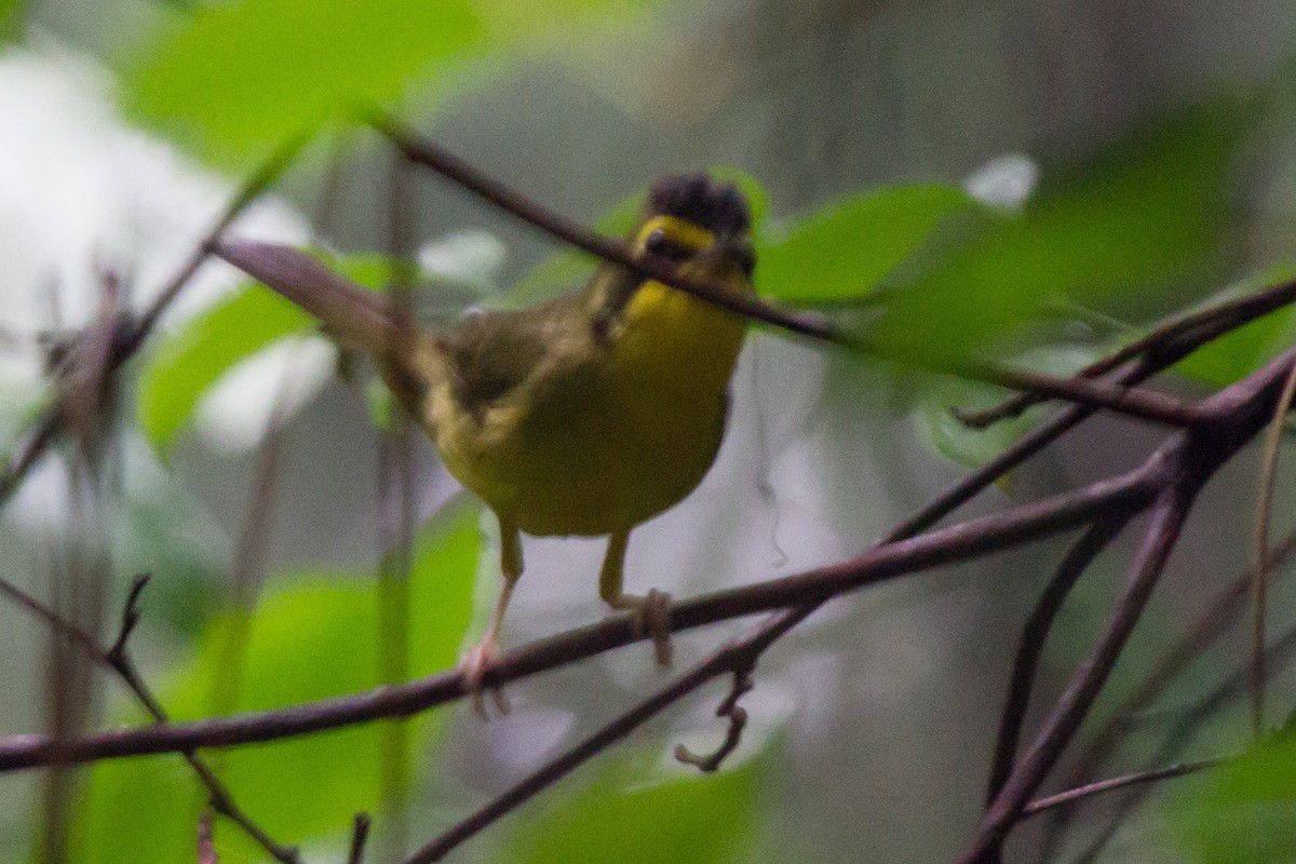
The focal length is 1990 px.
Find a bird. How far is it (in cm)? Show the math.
Location: (565, 388)
Edges: (402, 403), (732, 368)
Apparent size = √((732 - 402)² + (403 - 368)²) = 332 px
Physical size ≈ 4.4 cm
Distance = focal length × physical size / apparent size = 1990 × 4.4 / 332 = 26.4 cm
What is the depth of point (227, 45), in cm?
12.5
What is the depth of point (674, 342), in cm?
25.8
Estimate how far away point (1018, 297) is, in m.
0.122
